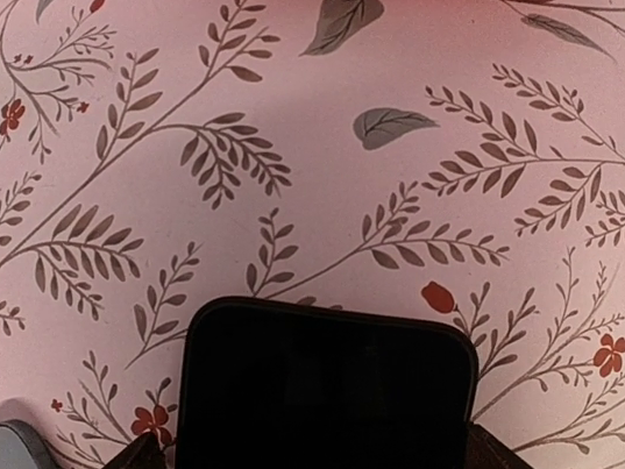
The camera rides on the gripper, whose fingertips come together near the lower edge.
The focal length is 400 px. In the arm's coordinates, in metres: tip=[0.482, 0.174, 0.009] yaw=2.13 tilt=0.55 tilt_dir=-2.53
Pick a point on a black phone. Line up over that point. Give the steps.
Black phone: pixel (322, 425)
Spot straight below the gripper: (311, 454)
Gap right in the image ≈ 0.003 m
Gap up in the image ≈ 0.008 m
Image right, in the arm's axes = (cos(yaw), sin(yaw)) = (cos(2.13), sin(2.13)) = (-0.531, 0.848)
Image up, in the arm's axes = (-sin(yaw), cos(yaw)) = (-0.848, -0.531)
Move = gap right × image right + gap up × image up = 0.003 × (-0.531, 0.848) + 0.008 × (-0.848, -0.531) = (-0.008, -0.002) m
Target = tip + move = (0.482, 0.174) + (-0.008, -0.002) = (0.474, 0.172) m
Distance to move = √((-0.008)² + (-0.002)²) = 0.008 m
Lined up already (within 0.02 m)? 0.008 < 0.02, so yes
